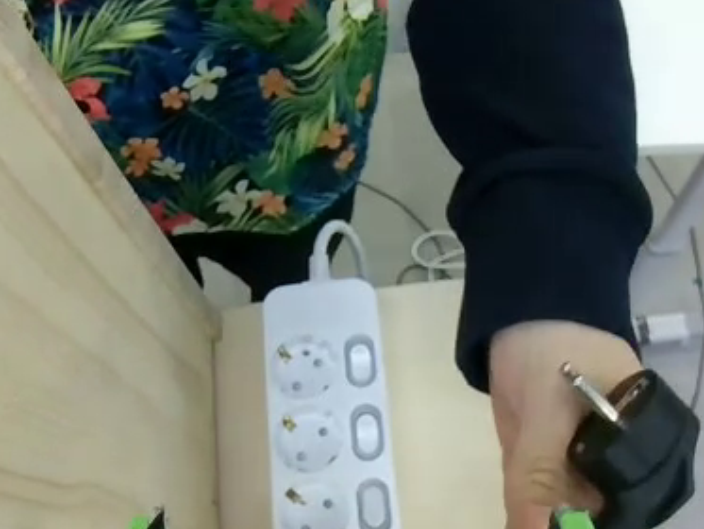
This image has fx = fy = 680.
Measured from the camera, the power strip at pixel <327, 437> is 36.6 centimetres away.
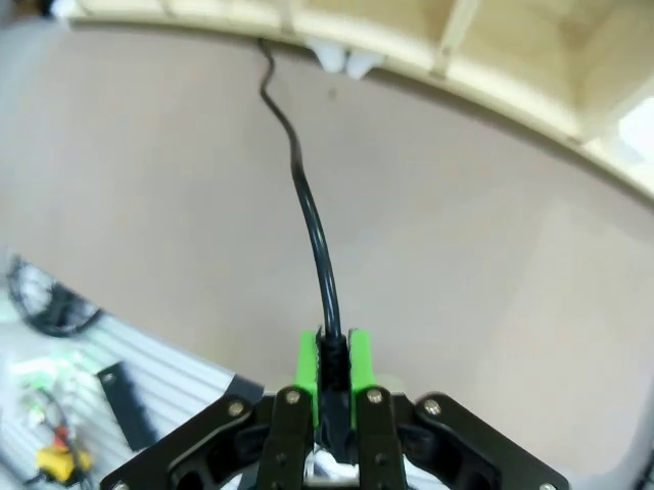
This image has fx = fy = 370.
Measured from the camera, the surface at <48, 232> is 42.1 centimetres away.
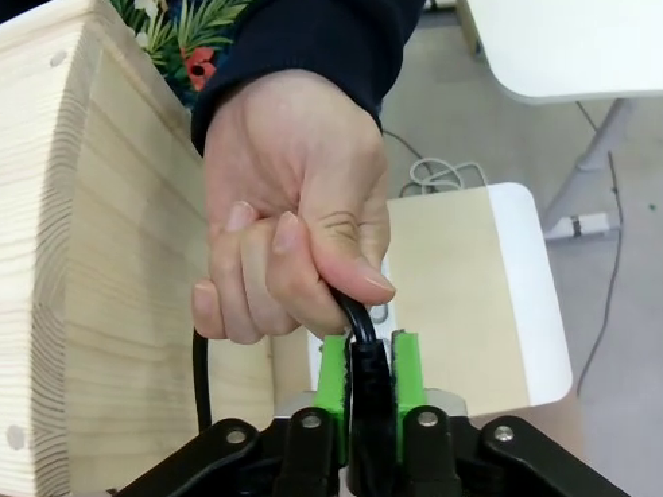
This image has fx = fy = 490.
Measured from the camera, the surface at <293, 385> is 39.7 centimetres away.
